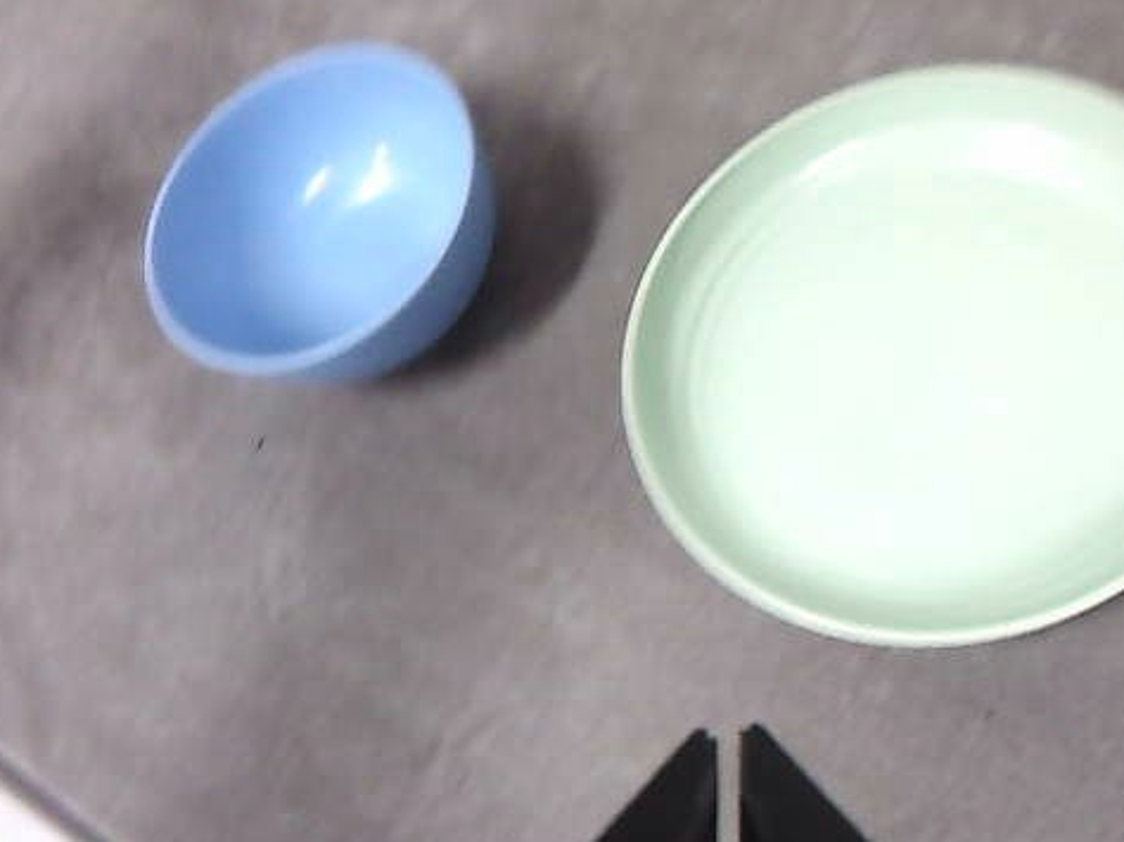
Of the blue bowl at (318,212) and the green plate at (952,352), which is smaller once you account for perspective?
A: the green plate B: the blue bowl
B

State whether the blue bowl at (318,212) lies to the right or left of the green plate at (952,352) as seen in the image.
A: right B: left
B

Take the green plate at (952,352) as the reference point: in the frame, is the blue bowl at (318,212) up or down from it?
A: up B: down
A

